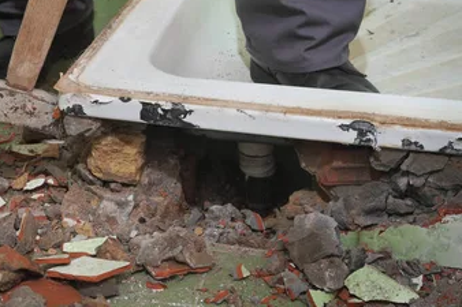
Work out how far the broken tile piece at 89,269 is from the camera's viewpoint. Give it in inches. approximately 68.0 inches
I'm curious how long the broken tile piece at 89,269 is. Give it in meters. approximately 0.102 meters
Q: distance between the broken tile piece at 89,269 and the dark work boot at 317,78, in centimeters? approximately 42.7 centimeters
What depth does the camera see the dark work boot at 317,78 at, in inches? approximately 75.8 inches
